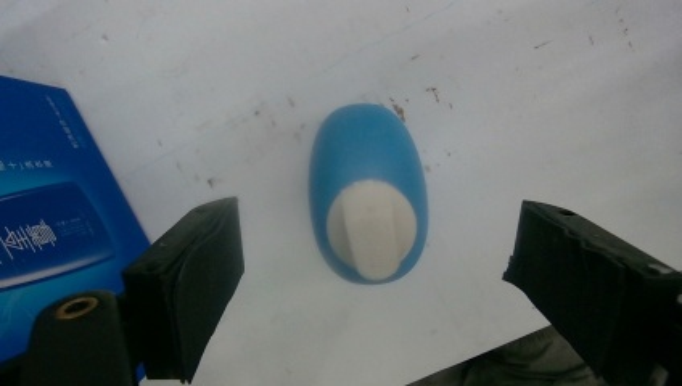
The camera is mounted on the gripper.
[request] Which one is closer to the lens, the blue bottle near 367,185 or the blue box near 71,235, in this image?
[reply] the blue bottle
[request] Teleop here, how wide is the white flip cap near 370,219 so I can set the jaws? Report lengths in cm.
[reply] roughly 3.2 cm
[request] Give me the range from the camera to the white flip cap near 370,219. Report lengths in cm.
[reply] roughly 11.9 cm
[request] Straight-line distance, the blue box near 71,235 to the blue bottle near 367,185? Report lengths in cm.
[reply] roughly 24.0 cm
